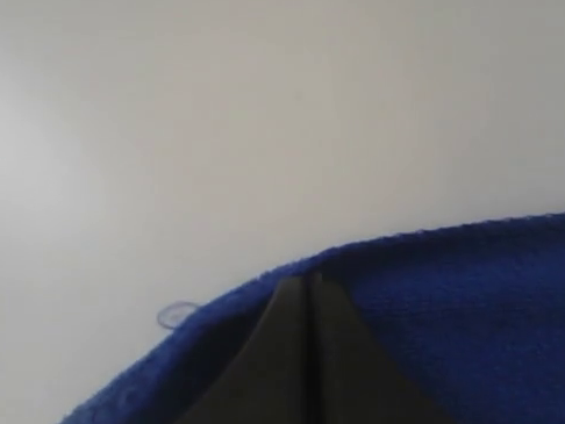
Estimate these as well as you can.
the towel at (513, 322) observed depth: 5.0 inches
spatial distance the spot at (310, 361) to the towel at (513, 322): 2.1 inches
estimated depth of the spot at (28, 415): 5.6 inches
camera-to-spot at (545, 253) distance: 5.1 inches
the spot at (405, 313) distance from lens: 5.1 inches
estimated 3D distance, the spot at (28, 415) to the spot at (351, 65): 4.8 inches
